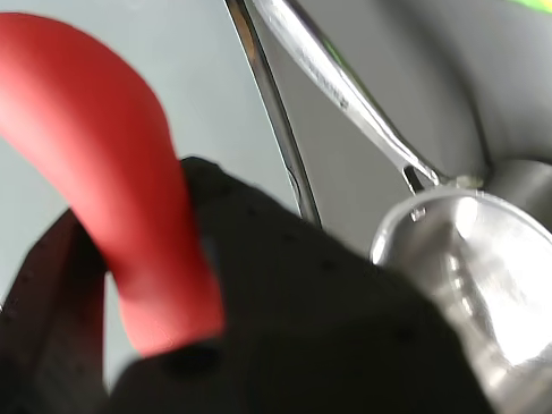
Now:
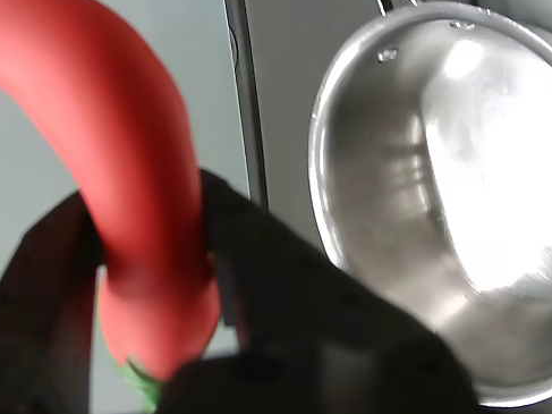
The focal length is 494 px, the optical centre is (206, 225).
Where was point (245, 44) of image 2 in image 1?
[304, 182]
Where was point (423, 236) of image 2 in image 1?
[471, 333]
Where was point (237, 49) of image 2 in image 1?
[297, 186]
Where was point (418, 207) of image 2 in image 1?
[465, 313]
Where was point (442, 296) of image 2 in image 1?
[488, 372]
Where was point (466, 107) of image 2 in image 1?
[488, 226]
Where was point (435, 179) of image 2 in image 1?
[477, 288]
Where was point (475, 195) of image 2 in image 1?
[504, 293]
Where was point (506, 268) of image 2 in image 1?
[535, 343]
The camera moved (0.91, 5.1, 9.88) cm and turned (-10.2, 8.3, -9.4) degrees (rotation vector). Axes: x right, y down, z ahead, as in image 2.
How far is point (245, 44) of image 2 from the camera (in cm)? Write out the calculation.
In image 1: (304, 182)
Lens distortion: too large to triangulate
Estimated depth ≈ 51.4 cm
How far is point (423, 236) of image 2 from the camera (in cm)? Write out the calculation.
In image 1: (471, 333)
Lens distortion: too large to triangulate
Estimated depth ≈ 33.3 cm
